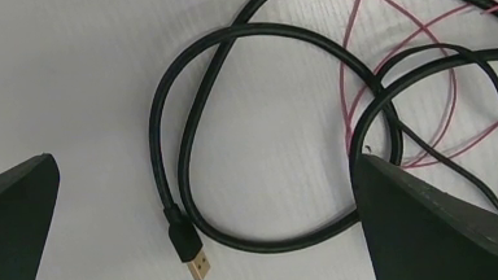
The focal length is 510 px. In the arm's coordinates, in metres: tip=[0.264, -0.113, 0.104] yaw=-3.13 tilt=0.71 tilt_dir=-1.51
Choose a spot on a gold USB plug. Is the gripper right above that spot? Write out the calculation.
Gold USB plug: pixel (197, 267)
Where the gripper would land: (215, 109)
Error right in the picture: about -0.009 m
Error up in the picture: about -0.077 m
Picture right, in the arm's axes = (cos(yaw), sin(yaw)) = (cos(-3.13), sin(-3.13)) = (-1.000, -0.012)
Picture up, in the arm's axes = (-sin(yaw), cos(yaw)) = (0.012, -1.000)
Move = error right * picture right + error up * picture up = -0.009 * (-1.000, -0.012) + (-0.077) * (0.012, -1.000) = (0.008, 0.077) m
Goal = tip + move = (0.264, -0.113) + (0.008, 0.077) = (0.272, -0.036) m
Length of the move = sqrt(0.008^2 + 0.077^2) = 0.077 m
Lined up (within 0.02 m)? 0.077 >= 0.02, so no
